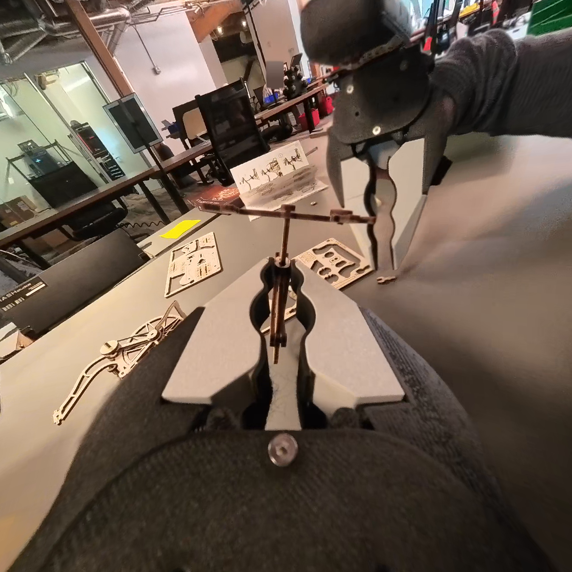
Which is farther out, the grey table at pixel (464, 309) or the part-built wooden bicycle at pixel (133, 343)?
The part-built wooden bicycle.

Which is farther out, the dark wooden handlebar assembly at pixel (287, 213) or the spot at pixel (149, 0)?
The spot at pixel (149, 0).

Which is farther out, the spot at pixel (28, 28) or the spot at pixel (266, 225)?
The spot at pixel (28, 28).

